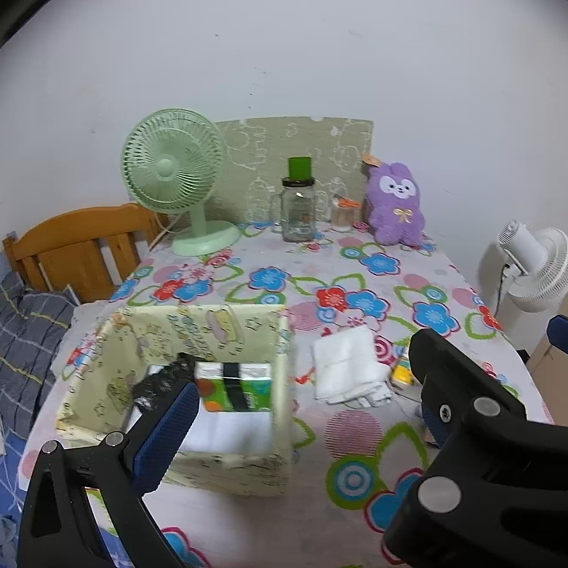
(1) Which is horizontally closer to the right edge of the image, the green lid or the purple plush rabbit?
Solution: the purple plush rabbit
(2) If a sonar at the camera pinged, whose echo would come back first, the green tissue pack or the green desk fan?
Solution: the green tissue pack
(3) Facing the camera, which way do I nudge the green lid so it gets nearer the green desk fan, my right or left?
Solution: right
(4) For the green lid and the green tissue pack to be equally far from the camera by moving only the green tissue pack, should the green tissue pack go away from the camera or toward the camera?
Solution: away from the camera
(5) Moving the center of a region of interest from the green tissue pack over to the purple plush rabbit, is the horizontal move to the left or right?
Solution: right
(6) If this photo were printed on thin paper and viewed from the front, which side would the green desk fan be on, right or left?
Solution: left
